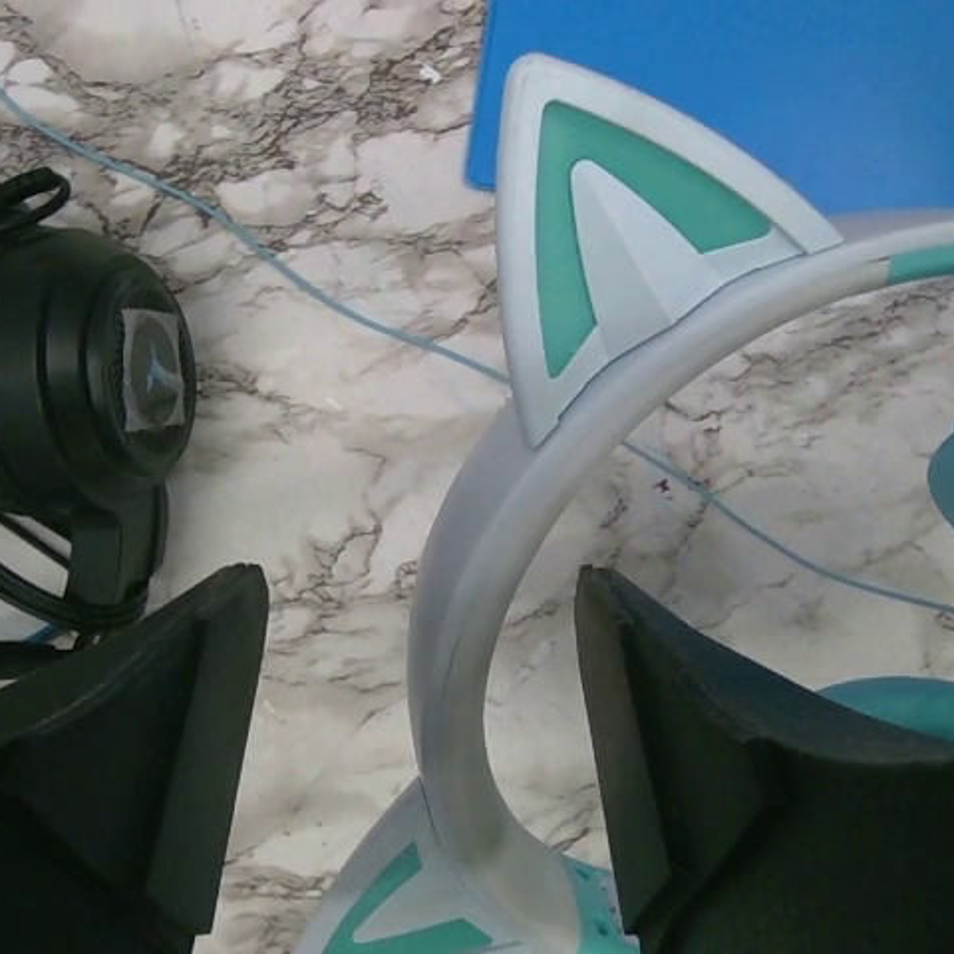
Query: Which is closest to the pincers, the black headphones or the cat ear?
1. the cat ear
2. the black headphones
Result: 1. the cat ear
